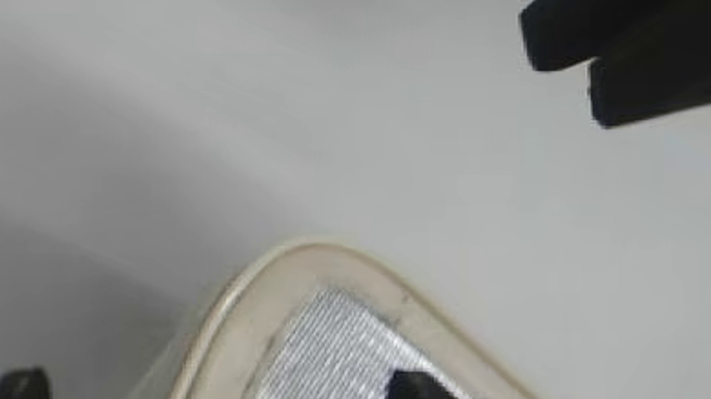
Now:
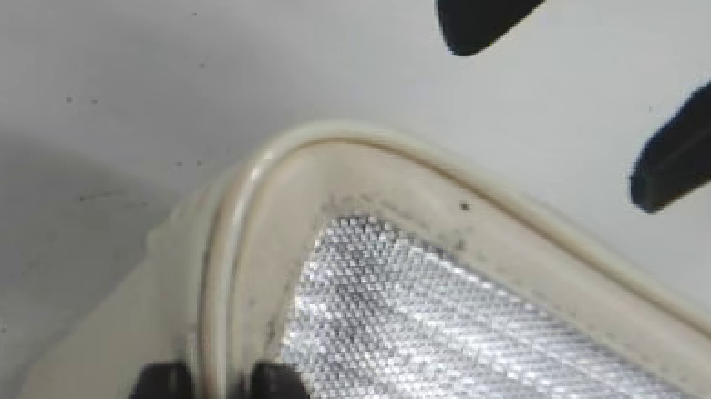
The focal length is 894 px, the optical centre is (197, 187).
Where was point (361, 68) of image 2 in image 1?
[385, 243]
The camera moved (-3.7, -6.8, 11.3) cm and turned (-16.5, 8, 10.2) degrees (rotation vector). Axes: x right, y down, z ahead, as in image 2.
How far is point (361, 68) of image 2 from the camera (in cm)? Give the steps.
Same point in image 1: (385, 243)
Lens distortion: small
Without the rotation = (385, 243) rotated by (16.5, -8, -10.2) degrees = (245, -39)
Shift in x = 245 - 361 = -116 px
Pixels from centre = 245 - 197 = 48 px
Depth = (focal length * move right - pixels from centre * move ahead) / shift = (894 * (-3.7) - 48 * 11.3) / (-116) = (-3307.8 - 542.4) / (-116) = -3850.2 / (-116) = 33.2 cm
